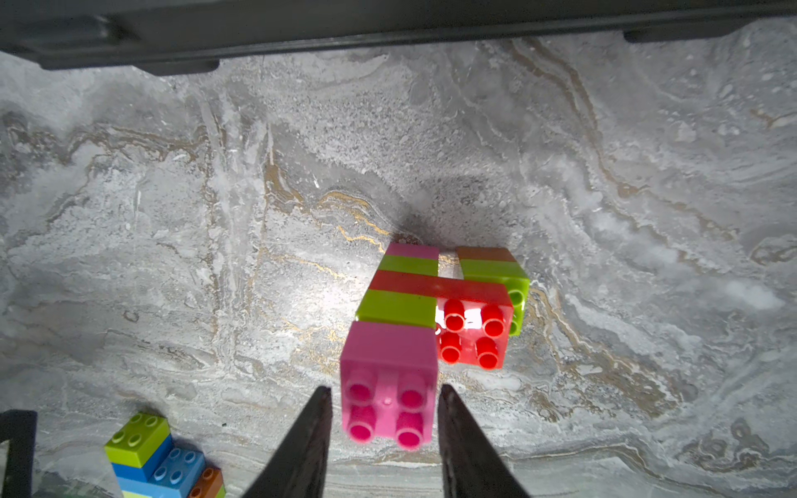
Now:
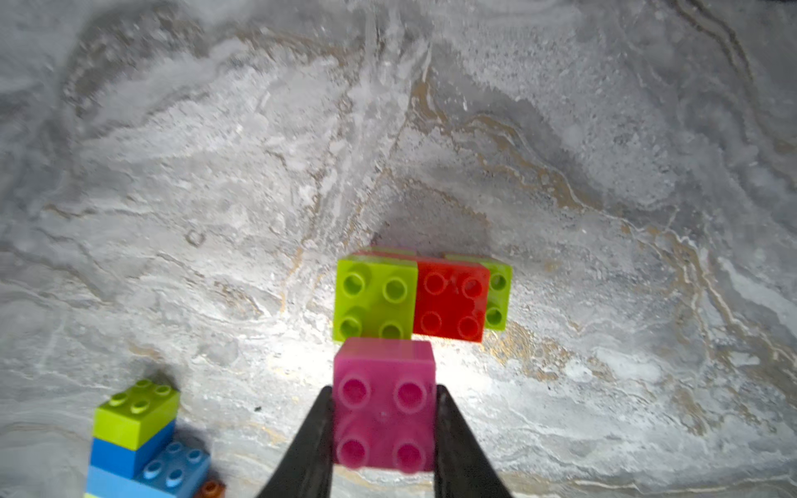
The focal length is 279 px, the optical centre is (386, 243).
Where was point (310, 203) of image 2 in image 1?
[209, 282]
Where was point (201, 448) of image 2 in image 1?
[194, 450]
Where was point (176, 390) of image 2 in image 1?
[163, 417]
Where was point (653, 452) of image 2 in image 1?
[519, 434]
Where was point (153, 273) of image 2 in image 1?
[112, 343]
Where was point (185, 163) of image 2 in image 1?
[97, 259]
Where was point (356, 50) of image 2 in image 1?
[201, 140]
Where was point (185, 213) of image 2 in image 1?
[115, 298]
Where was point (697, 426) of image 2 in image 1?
[552, 416]
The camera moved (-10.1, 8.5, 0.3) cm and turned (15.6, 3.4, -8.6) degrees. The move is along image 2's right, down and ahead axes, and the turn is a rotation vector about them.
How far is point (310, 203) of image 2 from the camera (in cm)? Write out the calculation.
Same point in image 1: (209, 282)
Lens distortion: small
Without the rotation = (209, 282) rotated by (-15.6, -3.4, 8.6) degrees = (161, 335)
Disparity in x = 161 - 310 = -149 px
Pixels from centre = 161 - 386 = -225 px
Depth = (focal length × move right - pixels from centre × move ahead) / disparity = (279 × (-10.1) - (-225) × 0.3) / (-149) = (-2817.9 - (-67.5)) / (-149) = -2750.4 / (-149) = 18.5 cm
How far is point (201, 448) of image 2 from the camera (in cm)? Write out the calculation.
Same point in image 1: (194, 450)
Lens distortion: small, but non-square pixels can throw off triangulation
Depth ≈ 20.6 cm
